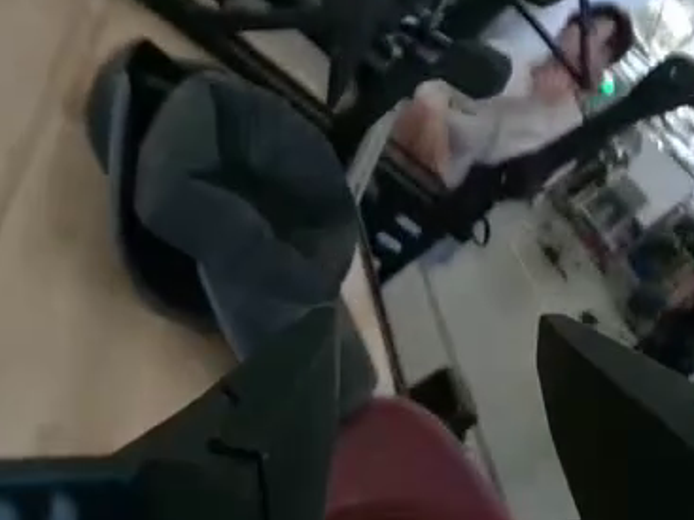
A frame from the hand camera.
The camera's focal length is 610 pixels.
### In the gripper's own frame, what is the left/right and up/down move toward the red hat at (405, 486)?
2 mm left and 201 mm down

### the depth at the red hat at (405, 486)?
349 mm

